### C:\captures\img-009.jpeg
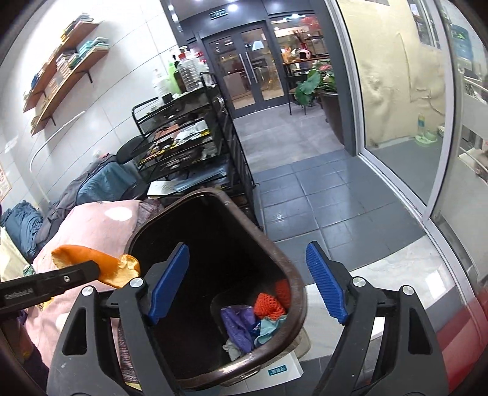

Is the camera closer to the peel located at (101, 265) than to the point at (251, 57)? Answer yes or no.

Yes.

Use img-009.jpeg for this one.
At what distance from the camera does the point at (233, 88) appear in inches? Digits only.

145.8

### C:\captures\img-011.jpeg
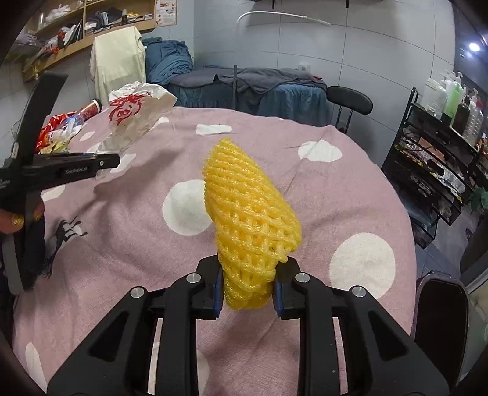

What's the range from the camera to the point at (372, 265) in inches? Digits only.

5.2

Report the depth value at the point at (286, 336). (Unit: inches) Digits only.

4.4

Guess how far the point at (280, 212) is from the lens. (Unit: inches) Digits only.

3.6

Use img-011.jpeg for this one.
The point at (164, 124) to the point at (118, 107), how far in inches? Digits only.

10.0

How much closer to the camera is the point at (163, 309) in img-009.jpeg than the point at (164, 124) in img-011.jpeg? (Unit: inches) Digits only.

12.5

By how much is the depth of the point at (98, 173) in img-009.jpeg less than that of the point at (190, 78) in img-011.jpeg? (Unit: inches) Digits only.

10.9

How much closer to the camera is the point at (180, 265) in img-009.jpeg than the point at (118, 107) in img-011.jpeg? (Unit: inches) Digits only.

2.1

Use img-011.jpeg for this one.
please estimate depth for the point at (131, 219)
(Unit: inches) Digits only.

7.4

